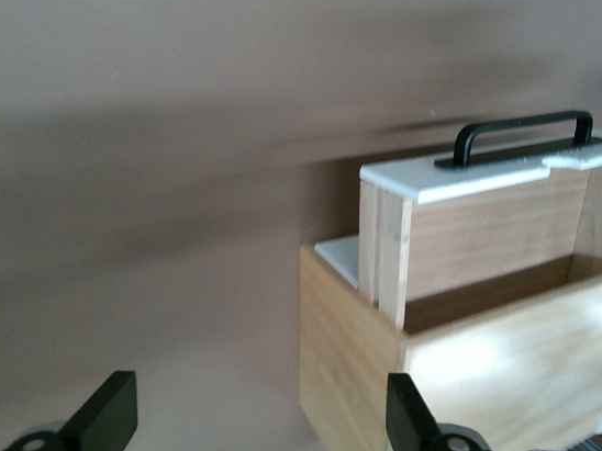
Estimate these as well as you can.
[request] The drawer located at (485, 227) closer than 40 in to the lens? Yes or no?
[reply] Yes.
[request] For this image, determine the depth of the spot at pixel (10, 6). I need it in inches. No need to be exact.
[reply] It's 12 in away.
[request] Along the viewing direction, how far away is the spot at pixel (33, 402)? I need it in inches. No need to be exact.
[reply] I'd say 17 in.
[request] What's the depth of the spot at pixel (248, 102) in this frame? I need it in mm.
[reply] About 415 mm.
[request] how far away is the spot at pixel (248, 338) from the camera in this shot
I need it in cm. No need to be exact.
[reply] Maybe 53 cm.
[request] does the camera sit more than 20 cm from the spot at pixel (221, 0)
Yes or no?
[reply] Yes.
